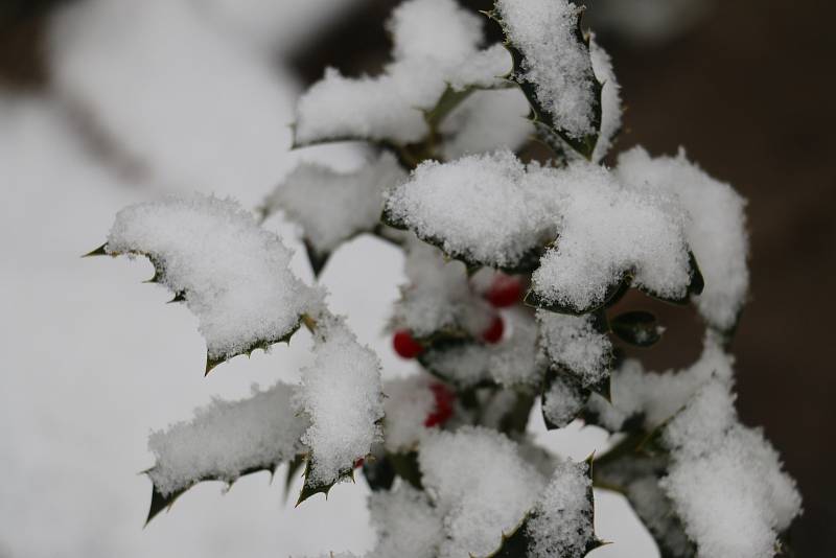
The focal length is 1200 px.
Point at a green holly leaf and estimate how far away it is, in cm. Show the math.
Location: (466, 258)
Edges: (380, 221), (537, 266)
Size in pixels = sqrt((537 - 380)^2 + (266 - 221)^2) = 163 px
Actual size ≈ 3.9 cm
Depth = focal length * actual size / size in pixels = 1200 * 3.9 / 163 = 28.7 cm
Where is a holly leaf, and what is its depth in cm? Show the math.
Location: (172, 496)
Edges: (151, 502), (277, 464)
Size in pixels = sqrt((277 - 151)^2 + (502 - 464)^2) = 132 px
Actual size ≈ 3.2 cm
Depth = focal length * actual size / size in pixels = 1200 * 3.2 / 132 = 29.1 cm
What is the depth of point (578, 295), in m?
0.269
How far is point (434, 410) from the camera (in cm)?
33.8
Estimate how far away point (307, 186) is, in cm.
34.0
